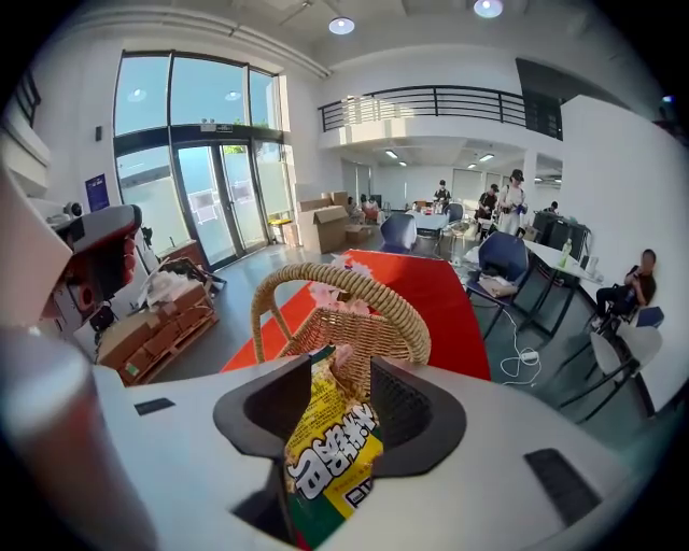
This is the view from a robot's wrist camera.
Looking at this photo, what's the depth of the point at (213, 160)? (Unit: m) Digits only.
2.089
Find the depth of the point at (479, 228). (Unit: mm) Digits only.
3141
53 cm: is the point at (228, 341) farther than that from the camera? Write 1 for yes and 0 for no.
1
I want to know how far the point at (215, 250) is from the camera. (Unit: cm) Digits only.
264.1
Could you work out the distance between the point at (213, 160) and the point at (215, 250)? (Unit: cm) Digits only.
166.6
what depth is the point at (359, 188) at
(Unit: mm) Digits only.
6327
